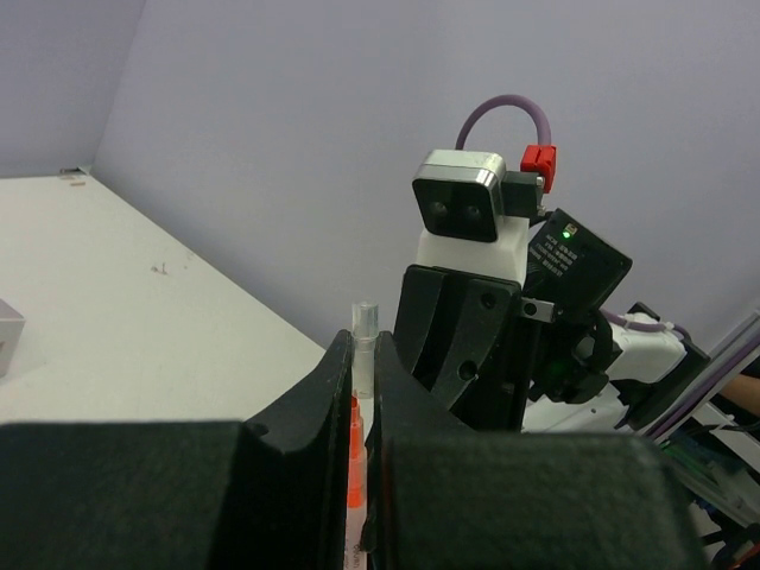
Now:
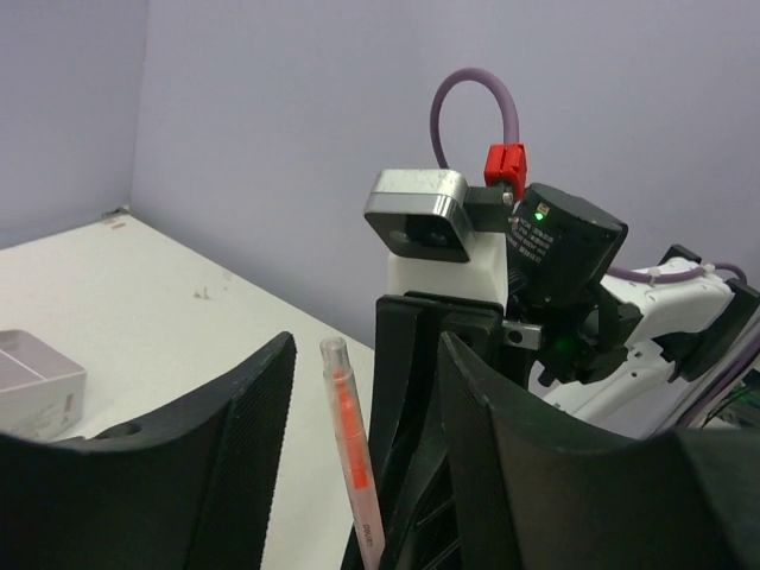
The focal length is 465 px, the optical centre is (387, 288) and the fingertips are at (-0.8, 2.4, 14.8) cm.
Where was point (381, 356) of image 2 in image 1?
[405, 311]
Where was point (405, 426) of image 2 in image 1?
[419, 376]
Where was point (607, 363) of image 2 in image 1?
[591, 387]
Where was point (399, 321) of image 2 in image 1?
[427, 280]
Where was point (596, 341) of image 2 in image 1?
[586, 363]
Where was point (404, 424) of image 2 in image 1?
[418, 373]
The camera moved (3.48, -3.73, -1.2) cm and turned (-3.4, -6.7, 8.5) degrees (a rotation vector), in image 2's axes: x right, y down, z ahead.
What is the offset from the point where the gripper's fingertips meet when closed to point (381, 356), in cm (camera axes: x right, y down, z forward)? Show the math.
Match in image 1: (405, 311)
Lens distortion: small
Without the rotation = (405, 311) rotated by (3.4, 6.7, -8.5) degrees = (461, 277)
Parallax in x = 461 - 381 = 80 px
Pixels from centre = 461 - 387 = 74 px
Depth = (focal length * move right - pixels from centre * move ahead) / parallax = (465 * 3.48 - 74 * (-1.2)) / 80 = (1618.2 - (-88.8)) / 80 = 1707 / 80 = 21.3 cm
Right of the camera = (x - centre x) * depth / focal length = (381 - 387) * 21.3 / 465 = -0.3 cm
Down from the camera = (y - centre y) * depth / focal length = (356 - 288) * 21.3 / 465 = 3.1 cm
From the fingertips = (right, down, depth) - fingertips = (-0.3, 3.1, 21.3) - (-0.8, 2.4, 14.8) = (0.5, 0.7, 6.5) cm
Between the fingers? no
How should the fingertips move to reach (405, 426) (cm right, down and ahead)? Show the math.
Match in image 1: (419, 376)
Lens distortion: small
Without the rotation = (419, 376) rotated by (3.4, 6.7, -8.5) degrees = (484, 339)
Parallax in y = 339 - 426 = -87 px
Pixels from centre = 339 - 288 = 51 px
Depth = (focal length * move down - pixels from centre * move ahead) / parallax = (465 * (-3.73) - 51 * (-1.2)) / (-87) = (-1734.45 - (-61.2)) / (-87) = -1673.25 / (-87) = 19.2 cm
Right of the camera = (x - centre x) * depth / focal length = (405 - 387) * 19.2 / 465 = 0.7 cm
Down from the camera = (y - centre y) * depth / focal length = (426 - 288) * 19.2 / 465 = 5.7 cm
From the fingertips = (right, down, depth) - fingertips = (0.7, 5.7, 19.2) - (-0.8, 2.4, 14.8) = (1.5, 3.3, 4.4) cm
Between the fingers? no
